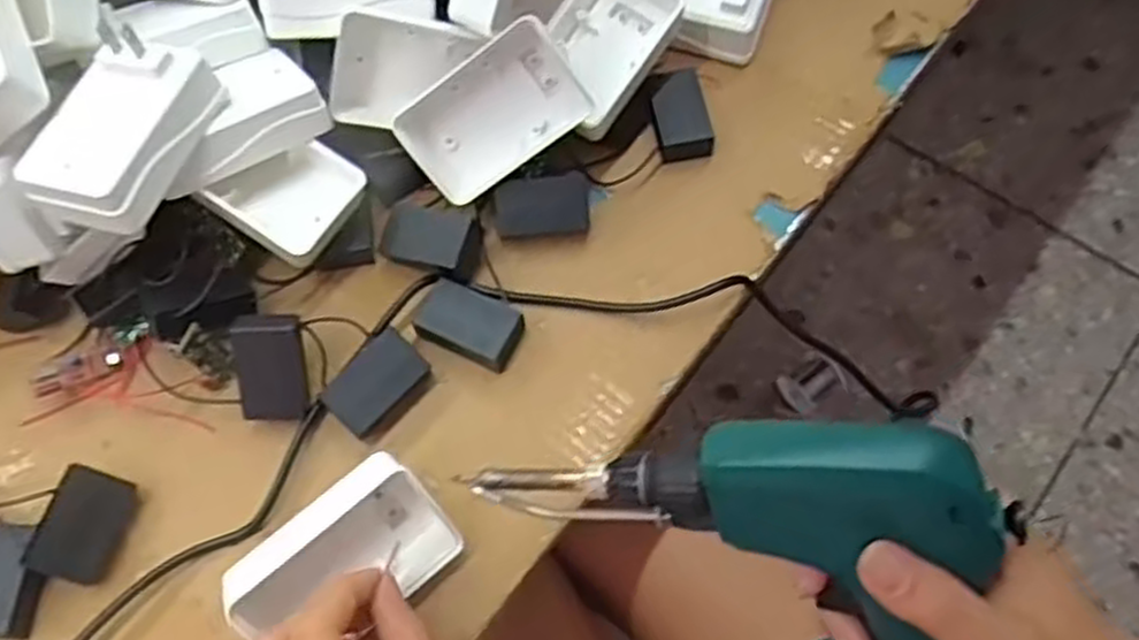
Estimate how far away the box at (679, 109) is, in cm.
49.3
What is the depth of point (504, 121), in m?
0.431
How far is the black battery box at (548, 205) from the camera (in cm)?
47.2
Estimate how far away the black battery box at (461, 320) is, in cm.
44.7
